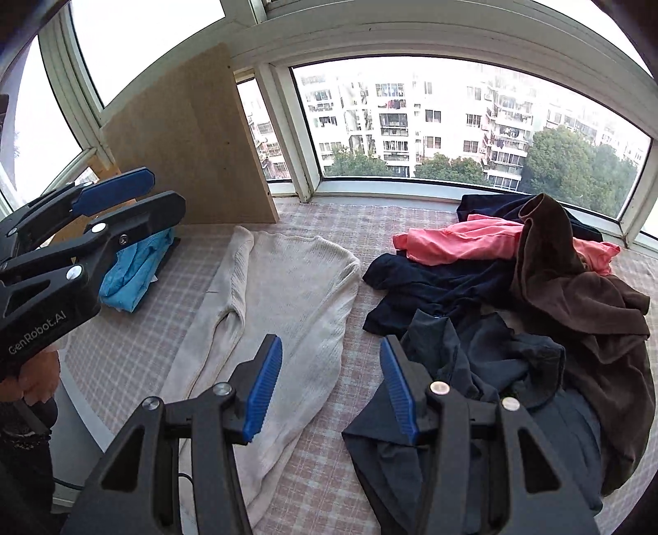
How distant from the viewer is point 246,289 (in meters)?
0.441

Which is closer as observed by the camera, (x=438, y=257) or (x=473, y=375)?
(x=473, y=375)

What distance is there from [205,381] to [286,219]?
14.38 inches

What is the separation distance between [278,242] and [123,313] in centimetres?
45.3

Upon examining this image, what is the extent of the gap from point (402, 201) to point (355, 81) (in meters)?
0.262

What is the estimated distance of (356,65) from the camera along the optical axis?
32.3 cm

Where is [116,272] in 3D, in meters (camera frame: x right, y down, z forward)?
(-0.504, -0.007, 0.439)

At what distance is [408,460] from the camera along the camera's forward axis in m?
0.221

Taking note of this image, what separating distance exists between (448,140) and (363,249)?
0.290 m

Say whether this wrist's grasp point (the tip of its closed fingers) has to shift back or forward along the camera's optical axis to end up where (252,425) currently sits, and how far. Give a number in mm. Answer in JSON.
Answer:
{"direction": "back", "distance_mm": 64}

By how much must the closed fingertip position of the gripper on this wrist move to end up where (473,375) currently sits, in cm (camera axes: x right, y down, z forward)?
(15.2, 7.1, 9.5)

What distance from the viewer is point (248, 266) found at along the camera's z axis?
0.468m

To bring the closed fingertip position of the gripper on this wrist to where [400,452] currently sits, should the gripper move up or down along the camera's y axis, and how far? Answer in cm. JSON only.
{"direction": "down", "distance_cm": 16.6}

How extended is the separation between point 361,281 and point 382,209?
7.02 inches

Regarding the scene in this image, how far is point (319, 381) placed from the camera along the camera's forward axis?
1.051 ft

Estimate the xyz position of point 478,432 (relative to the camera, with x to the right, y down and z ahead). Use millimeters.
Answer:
(48, 52, 60)

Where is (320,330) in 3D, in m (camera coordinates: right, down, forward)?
(-0.014, 0.080, 0.361)

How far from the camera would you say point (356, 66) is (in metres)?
0.326

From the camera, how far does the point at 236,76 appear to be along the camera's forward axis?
0.314 m

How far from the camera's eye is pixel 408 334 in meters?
0.305

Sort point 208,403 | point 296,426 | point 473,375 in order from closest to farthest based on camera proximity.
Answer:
point 208,403 < point 473,375 < point 296,426

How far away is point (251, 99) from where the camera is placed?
37.9 centimetres

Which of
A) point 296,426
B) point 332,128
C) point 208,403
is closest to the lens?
point 208,403

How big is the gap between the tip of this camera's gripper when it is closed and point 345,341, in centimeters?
23.5

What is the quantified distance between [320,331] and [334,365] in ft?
0.181

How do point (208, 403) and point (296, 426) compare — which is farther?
point (296, 426)

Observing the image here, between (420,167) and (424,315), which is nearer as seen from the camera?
(424,315)
